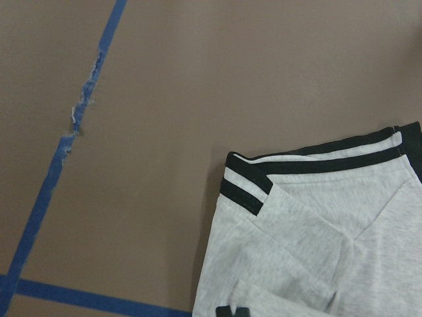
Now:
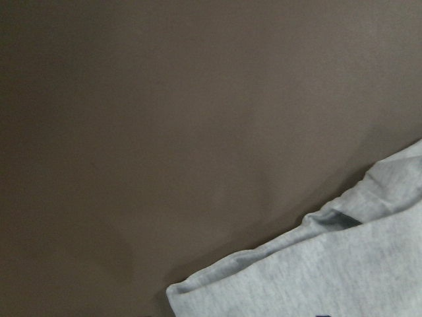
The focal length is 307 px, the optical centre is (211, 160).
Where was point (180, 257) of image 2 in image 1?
out of view
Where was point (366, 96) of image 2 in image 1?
out of view
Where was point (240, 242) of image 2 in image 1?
out of view
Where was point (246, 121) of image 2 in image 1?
out of view
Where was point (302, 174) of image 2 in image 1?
out of view
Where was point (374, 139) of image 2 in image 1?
out of view
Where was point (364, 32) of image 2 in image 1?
out of view
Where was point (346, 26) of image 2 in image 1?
out of view
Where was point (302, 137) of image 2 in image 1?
out of view
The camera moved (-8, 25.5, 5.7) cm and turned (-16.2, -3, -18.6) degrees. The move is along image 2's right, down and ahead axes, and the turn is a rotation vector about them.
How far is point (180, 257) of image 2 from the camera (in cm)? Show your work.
Same point in image 1: out of view, so can't triangulate
Depth by eye: about 18.4 cm
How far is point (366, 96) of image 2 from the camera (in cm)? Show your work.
Same point in image 1: out of view, so can't triangulate
Depth by eye: about 20.5 cm
